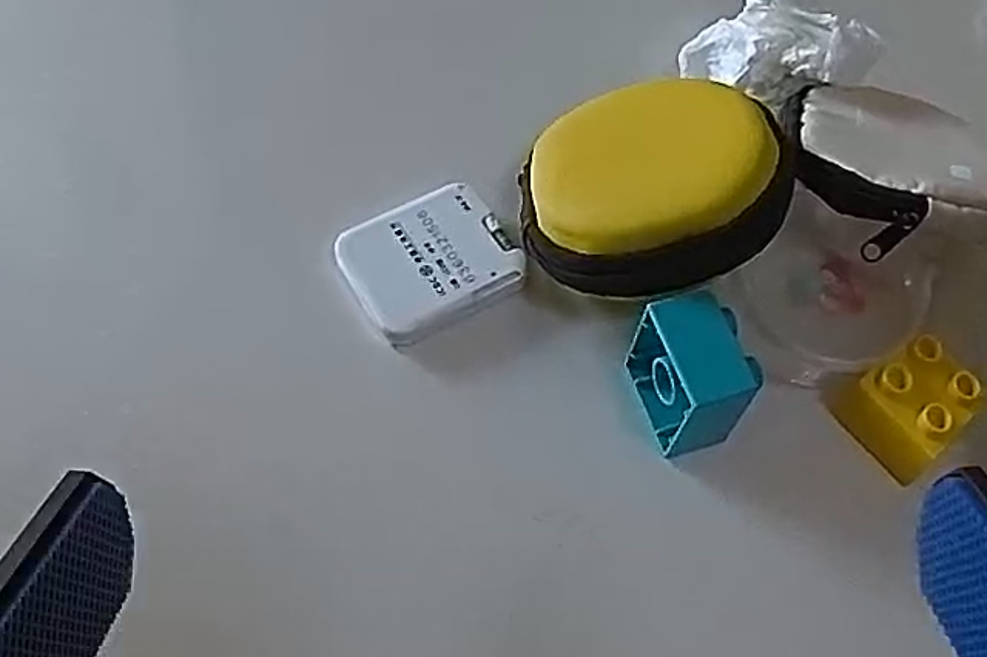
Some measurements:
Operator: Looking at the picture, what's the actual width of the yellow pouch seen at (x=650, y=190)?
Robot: 78 mm.
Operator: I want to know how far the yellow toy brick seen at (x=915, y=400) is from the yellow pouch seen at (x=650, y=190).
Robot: 95 mm.
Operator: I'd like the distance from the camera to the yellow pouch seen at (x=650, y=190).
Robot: 251 mm.
